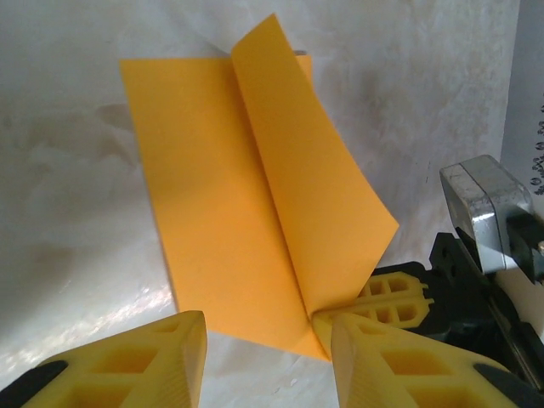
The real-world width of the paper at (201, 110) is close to 8 centimetres.
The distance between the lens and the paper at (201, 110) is 13 centimetres.
